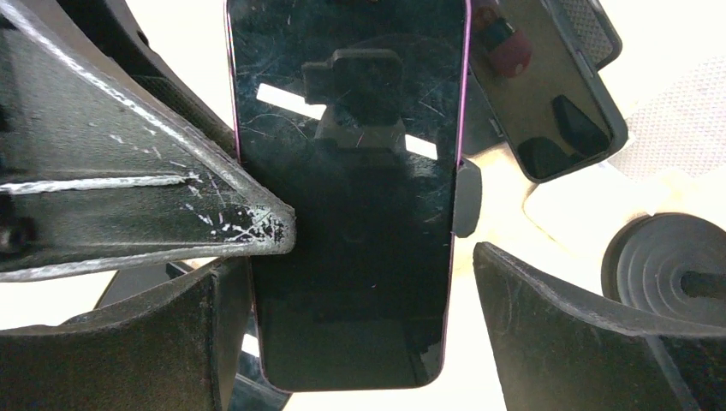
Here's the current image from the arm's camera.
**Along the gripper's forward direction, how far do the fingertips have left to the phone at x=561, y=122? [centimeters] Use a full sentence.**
Projected onto the approach axis, the distance from the fingertips to the phone at x=561, y=122 comes to 10.5 cm.

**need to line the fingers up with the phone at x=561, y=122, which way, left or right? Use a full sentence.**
To bring the tool in line with the phone at x=561, y=122, nudge it right.

